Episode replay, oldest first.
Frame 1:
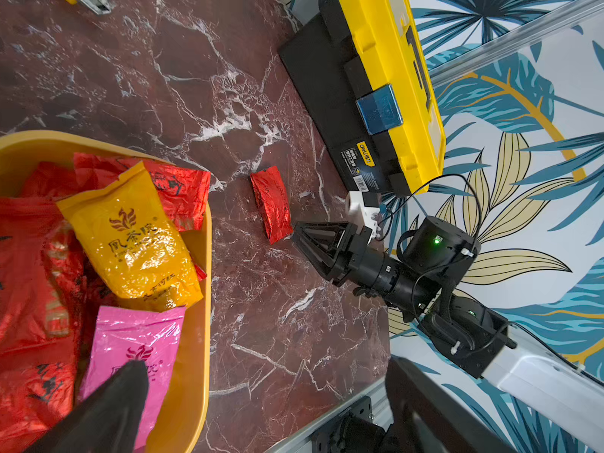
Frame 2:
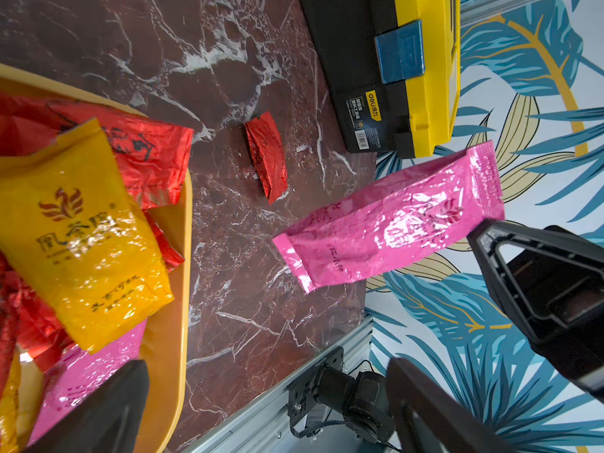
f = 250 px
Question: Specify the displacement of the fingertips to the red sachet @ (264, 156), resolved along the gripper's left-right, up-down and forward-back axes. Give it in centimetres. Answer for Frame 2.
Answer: left by 0.0; up by 1.8; forward by 25.5

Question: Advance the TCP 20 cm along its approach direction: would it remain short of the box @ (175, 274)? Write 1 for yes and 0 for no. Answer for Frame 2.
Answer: 0

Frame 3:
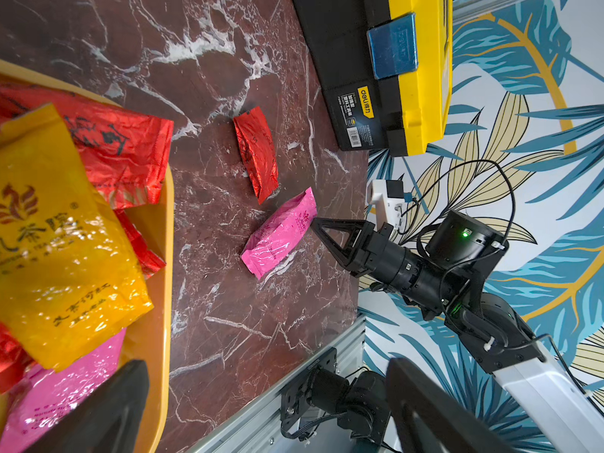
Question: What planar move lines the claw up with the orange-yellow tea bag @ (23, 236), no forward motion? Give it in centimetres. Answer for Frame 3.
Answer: left by 9.3; up by 4.1

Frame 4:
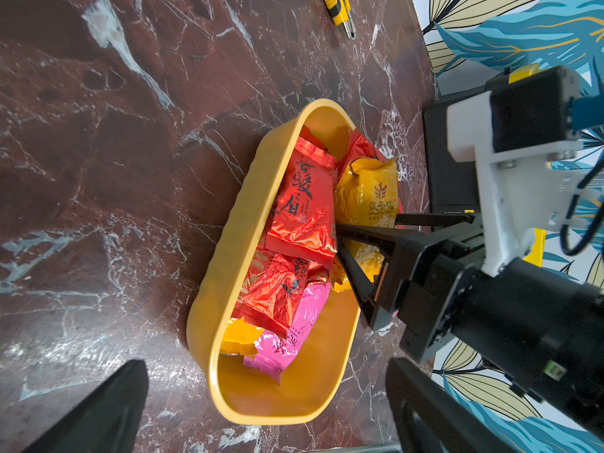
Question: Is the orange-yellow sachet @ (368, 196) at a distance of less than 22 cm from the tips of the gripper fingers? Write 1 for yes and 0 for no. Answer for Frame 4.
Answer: 1

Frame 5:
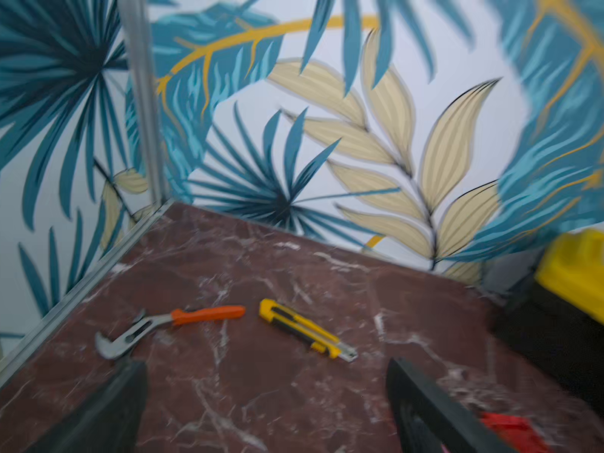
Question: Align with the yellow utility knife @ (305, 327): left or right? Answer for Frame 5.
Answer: right

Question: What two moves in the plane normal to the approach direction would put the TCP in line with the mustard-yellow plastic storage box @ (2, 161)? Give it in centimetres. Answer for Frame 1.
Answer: left by 17.1; up by 4.9

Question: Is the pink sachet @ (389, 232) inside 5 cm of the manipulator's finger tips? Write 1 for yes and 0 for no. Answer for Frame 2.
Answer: 0

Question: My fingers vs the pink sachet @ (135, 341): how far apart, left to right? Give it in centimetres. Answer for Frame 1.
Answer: left by 8.6

